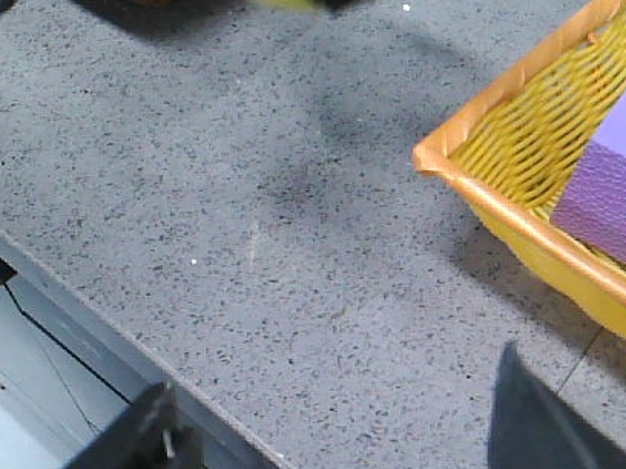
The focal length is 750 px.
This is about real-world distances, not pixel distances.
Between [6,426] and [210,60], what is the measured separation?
0.96 m

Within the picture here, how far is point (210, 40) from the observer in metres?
0.49

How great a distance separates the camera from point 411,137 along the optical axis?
0.43 meters

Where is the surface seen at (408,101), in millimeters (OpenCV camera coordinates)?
(58, -80, 452)

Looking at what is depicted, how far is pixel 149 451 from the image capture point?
0.09 meters

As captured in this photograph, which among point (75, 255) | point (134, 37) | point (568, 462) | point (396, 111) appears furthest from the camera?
point (134, 37)

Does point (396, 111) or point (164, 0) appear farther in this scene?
point (164, 0)

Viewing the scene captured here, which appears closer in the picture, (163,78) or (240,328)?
(240,328)

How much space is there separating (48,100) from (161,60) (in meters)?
0.07

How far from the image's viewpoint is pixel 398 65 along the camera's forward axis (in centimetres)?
47.2

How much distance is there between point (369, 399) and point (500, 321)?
0.08 meters

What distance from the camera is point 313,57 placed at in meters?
0.48

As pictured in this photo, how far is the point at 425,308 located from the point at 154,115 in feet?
0.66

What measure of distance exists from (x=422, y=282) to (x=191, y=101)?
0.18m

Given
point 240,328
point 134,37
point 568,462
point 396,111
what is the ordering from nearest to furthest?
point 568,462, point 240,328, point 396,111, point 134,37

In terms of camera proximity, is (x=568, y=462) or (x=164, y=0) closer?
(x=568, y=462)

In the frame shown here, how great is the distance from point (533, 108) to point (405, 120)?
0.09m

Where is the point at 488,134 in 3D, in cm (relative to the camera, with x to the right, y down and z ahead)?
(8.1, -4.7, 34.8)

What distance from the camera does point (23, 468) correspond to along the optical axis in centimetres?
119.1

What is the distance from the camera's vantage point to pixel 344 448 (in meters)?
0.32

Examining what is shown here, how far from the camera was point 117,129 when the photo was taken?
1.440 ft

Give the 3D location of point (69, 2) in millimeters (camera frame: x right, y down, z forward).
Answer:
(-163, -156, 512)

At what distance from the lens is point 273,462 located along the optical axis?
32.1cm
